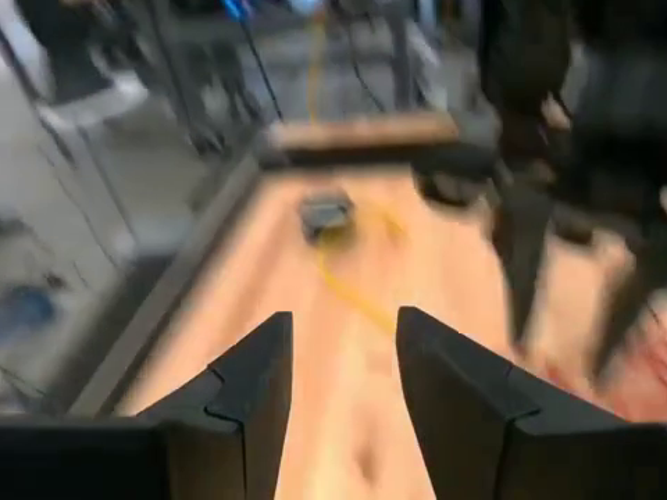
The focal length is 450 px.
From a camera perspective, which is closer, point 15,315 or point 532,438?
point 532,438

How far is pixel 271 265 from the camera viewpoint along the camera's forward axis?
516 mm

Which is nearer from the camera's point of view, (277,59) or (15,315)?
(15,315)

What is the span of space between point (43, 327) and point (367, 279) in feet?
5.241

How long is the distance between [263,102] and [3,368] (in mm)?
2094

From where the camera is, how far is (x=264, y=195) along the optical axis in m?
0.648

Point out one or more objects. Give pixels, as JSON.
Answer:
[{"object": "yellow cord", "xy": [348, 295]}]

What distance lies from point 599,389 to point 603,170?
193 mm

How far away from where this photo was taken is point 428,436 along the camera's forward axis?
86 millimetres

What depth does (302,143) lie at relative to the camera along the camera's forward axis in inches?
28.57

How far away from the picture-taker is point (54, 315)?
163.6 centimetres

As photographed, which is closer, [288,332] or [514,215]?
[288,332]

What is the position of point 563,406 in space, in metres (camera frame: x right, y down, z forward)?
(0.031, 0.021, 0.062)

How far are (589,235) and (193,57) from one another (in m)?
2.518

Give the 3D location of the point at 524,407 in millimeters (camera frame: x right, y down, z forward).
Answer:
(26, 21, 62)

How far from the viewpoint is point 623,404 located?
33.1 centimetres

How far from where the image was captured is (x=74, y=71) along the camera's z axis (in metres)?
1.548

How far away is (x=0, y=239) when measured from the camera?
217.7 cm
